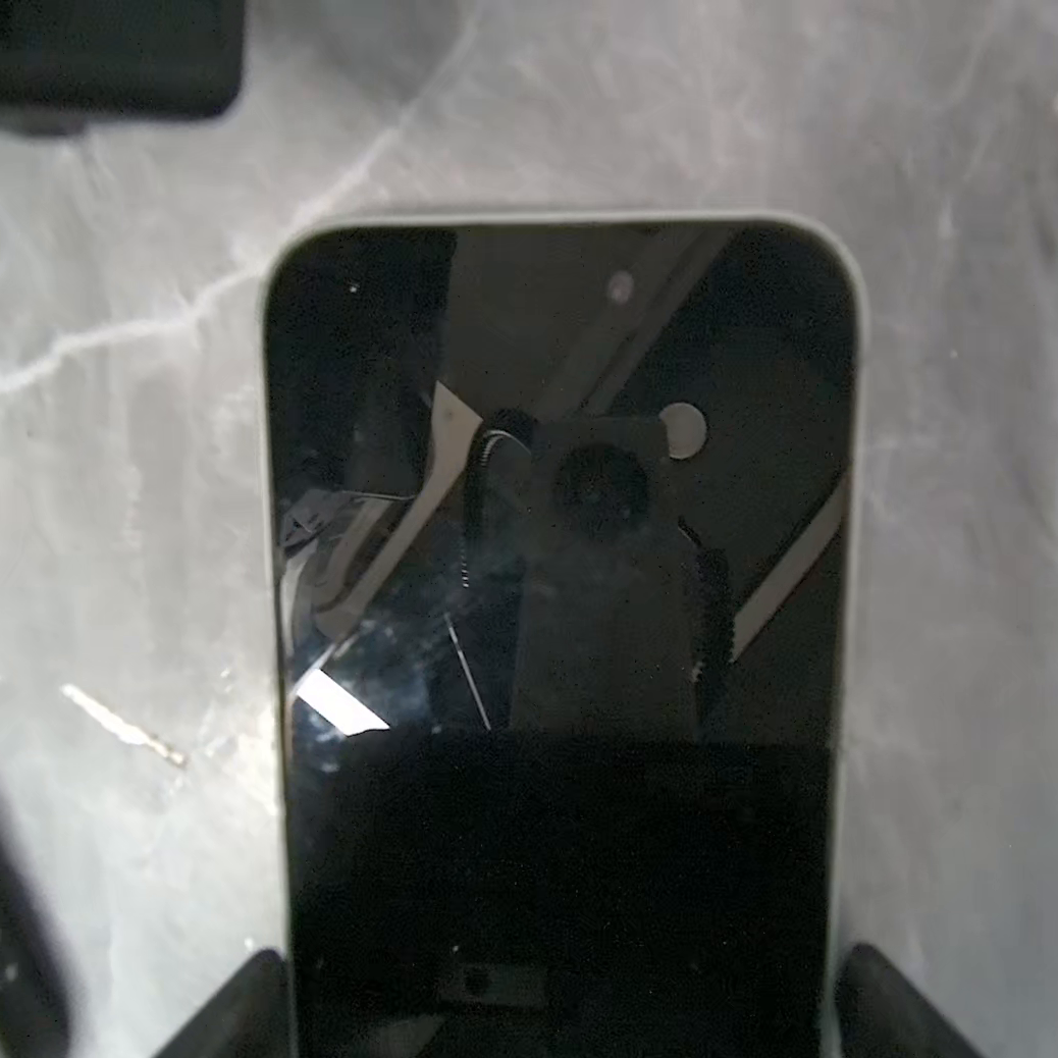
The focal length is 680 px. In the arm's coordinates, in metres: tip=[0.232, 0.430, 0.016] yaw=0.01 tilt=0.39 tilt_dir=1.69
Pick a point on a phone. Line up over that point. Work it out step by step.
Phone: at (565, 405)
Spot straight below the gripper: (550, 983)
Gap right in the image ≈ 0.003 m
Gap up in the image ≈ 0.074 m
Image right, in the arm's axes = (cos(yaw), sin(yaw)) = (cos(0.01), sin(0.01)) = (1.000, 0.010)
Image up, in the arm's axes = (-sin(yaw), cos(yaw)) = (-0.010, 1.000)
Move = gap right × image right + gap up × image up = 0.003 × (1.000, 0.010) + 0.074 × (-0.010, 1.000) = (0.002, 0.074) m
New position = tip + move = (0.232, 0.430) + (0.002, 0.074) = (0.234, 0.504) m
Distance to move = √(0.002² + 0.074²) = 0.074 m
Lined up to begin with (within 0.02 m)? 0.074 ≥ 0.02, so no
